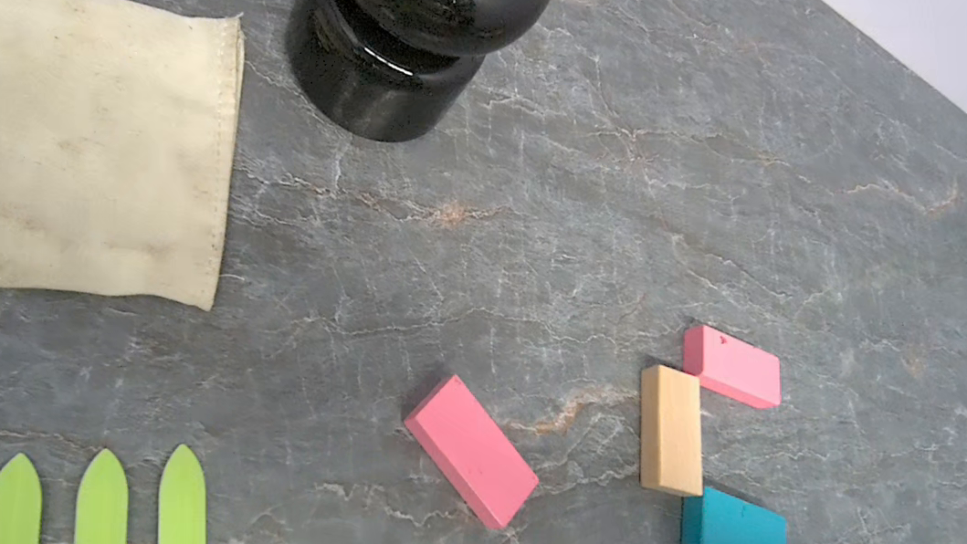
Edge to edge, the pink block at <450, 423> spans 3.1 cm.
From one end to the other, the pink block at <450, 423> is roughly 6.1 cm.
In this image, the depth of the pink block at <450, 423> is roughly 26.8 cm.
